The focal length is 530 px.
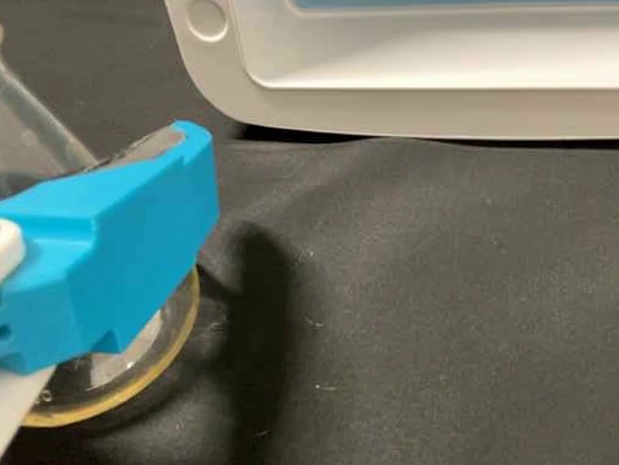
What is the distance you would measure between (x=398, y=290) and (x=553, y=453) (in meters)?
0.072

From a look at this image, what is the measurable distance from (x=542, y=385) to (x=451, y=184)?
0.325ft

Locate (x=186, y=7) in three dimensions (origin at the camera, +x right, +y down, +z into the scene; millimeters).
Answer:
(-53, -98, 238)

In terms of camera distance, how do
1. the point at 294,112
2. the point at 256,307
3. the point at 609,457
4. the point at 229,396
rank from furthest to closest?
the point at 294,112 → the point at 256,307 → the point at 229,396 → the point at 609,457

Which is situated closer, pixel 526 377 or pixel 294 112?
pixel 526 377

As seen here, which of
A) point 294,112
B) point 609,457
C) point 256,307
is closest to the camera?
point 609,457

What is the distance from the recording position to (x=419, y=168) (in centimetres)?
24.3

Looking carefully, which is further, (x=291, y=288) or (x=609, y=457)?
(x=291, y=288)

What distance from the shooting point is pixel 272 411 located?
167 millimetres

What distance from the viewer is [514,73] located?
23.9 cm

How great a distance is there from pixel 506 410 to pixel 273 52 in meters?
0.197

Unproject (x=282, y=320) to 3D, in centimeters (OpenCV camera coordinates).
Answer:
(-1.0, 3.2, 19.2)

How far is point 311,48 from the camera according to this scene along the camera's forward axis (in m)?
0.275

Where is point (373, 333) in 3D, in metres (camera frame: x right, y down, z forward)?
(0.022, 0.035, 0.184)

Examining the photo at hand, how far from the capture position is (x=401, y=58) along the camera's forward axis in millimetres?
259

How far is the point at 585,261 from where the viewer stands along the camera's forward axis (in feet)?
0.640

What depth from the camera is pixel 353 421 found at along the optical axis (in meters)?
0.162

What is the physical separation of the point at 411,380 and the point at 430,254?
56 millimetres

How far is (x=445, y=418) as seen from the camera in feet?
0.521

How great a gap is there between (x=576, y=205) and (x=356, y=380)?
119 millimetres

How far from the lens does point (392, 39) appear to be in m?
0.273

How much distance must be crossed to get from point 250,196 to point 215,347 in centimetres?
8.1

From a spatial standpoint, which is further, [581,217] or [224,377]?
[581,217]
